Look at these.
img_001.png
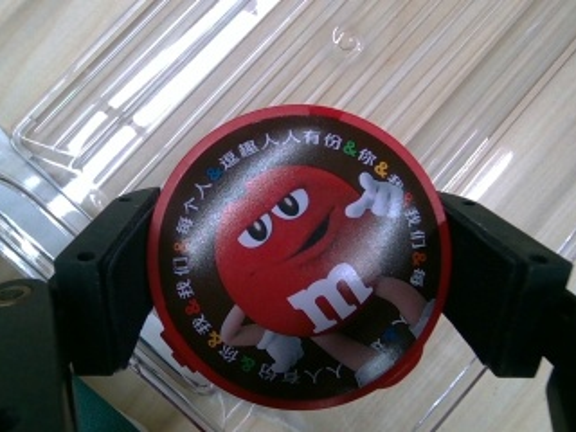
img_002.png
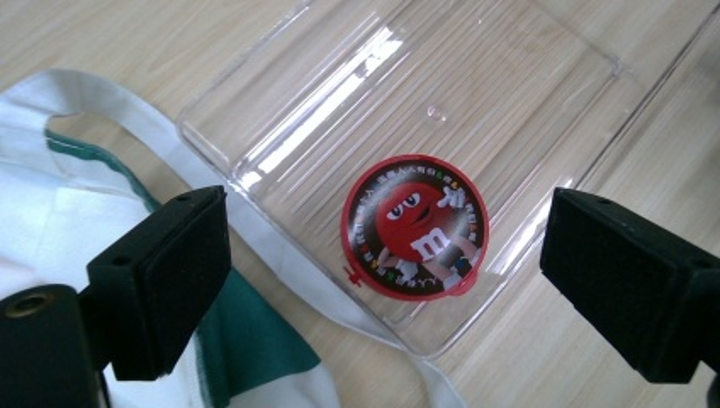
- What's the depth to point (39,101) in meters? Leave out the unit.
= 0.170
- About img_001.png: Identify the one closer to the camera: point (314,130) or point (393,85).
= point (314,130)
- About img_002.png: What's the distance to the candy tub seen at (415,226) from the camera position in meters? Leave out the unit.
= 0.158
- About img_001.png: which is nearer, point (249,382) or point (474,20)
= point (249,382)
